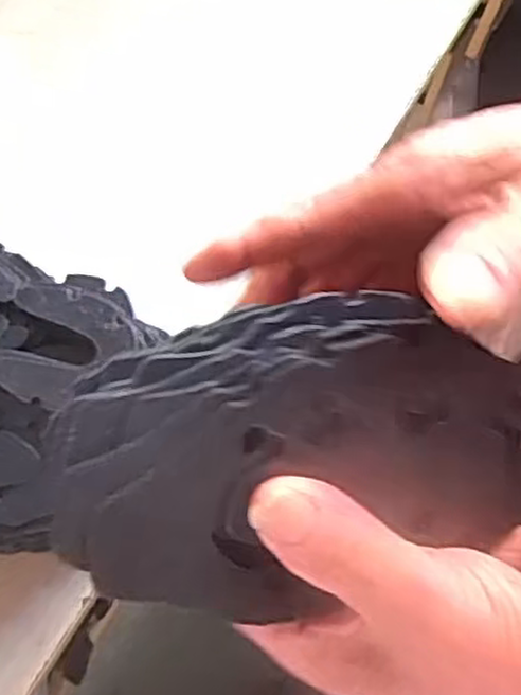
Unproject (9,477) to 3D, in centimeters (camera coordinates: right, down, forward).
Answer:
(-13.4, 6.6, 43.9)

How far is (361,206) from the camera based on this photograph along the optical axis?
9.77 inches

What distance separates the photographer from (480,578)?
22.4cm

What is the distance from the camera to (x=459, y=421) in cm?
23.4

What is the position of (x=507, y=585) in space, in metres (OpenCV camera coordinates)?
(0.068, 0.064, 0.226)

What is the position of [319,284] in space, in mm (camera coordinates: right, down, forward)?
(21, -24, 280)

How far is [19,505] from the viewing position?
43.5cm

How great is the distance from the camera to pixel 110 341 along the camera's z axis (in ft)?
1.456

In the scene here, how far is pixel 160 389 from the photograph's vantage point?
205 millimetres

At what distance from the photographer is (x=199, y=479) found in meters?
0.209

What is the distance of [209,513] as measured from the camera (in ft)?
0.693

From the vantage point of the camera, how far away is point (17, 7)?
2.048ft
